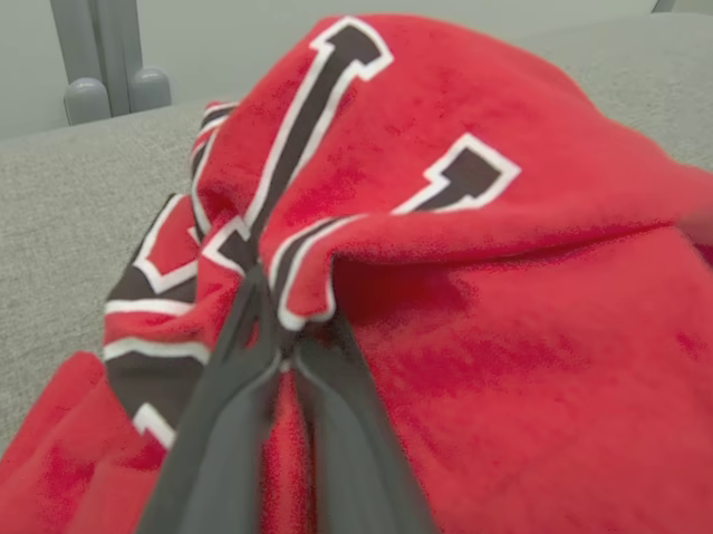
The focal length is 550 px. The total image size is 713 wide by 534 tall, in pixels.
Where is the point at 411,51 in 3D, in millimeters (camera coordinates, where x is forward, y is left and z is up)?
(112, -11, 44)

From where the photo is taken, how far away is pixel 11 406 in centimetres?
13.7

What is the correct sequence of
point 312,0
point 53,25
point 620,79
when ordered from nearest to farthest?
point 620,79, point 53,25, point 312,0

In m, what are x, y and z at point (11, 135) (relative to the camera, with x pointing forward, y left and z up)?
(0.472, 0.328, 0.127)

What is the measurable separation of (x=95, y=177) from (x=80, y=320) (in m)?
0.079

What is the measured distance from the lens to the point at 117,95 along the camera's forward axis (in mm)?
516

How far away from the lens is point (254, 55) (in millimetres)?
584

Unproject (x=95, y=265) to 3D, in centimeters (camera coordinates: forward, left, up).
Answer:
(17.6, 8.9, 0.0)

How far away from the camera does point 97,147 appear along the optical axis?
231 millimetres

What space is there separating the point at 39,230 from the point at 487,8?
0.727m

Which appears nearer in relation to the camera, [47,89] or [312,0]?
[47,89]

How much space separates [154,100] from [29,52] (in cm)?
13.0

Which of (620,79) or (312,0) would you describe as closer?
(620,79)

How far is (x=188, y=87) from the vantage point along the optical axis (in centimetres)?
56.1

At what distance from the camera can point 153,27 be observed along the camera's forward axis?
0.494 m

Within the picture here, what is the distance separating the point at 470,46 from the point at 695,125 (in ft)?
0.849

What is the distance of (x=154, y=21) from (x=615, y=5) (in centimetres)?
78.1

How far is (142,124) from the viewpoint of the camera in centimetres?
25.9

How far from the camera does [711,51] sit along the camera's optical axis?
418 millimetres

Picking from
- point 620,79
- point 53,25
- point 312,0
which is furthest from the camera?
point 312,0

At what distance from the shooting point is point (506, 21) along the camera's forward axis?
797 mm

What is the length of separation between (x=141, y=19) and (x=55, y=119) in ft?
0.422
